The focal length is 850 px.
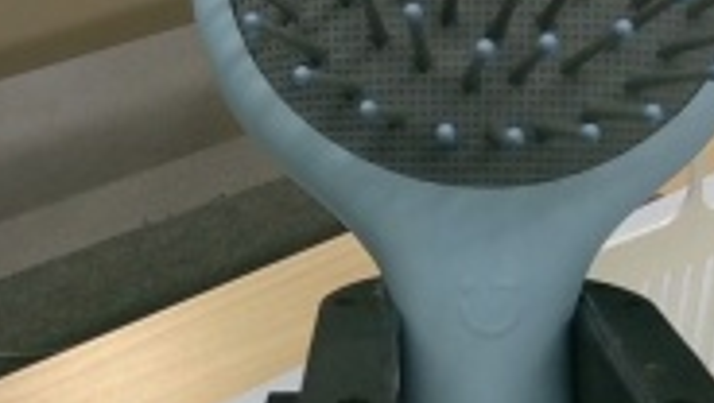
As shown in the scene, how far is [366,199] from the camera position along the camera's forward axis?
9.3 centimetres

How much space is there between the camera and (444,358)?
0.089 meters

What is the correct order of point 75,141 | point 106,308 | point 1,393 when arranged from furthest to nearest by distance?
point 75,141, point 106,308, point 1,393

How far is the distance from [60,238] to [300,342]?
4.644ft

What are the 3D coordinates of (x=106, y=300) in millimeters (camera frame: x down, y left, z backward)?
(179, 444, -1525)

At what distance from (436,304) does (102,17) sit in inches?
61.62

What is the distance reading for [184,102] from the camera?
7.005 feet

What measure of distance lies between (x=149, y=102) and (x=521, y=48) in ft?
7.018

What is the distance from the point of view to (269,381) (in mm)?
360

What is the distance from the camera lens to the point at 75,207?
5.876ft

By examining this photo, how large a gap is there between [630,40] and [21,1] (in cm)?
153.6

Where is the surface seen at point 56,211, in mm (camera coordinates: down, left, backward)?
(24, 618, -1789)

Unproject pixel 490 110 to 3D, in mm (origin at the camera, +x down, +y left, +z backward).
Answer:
(-10, -15, -92)

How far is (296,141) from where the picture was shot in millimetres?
95

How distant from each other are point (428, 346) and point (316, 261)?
1.228ft

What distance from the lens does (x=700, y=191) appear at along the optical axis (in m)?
0.254

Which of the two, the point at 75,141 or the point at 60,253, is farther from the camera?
the point at 75,141

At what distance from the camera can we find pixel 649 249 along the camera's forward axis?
26.3cm

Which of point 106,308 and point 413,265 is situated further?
point 106,308

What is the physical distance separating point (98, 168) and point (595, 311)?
6.278 ft

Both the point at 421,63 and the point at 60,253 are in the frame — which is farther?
the point at 60,253

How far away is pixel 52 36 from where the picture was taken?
1.531 metres

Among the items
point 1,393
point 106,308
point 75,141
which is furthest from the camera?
point 75,141
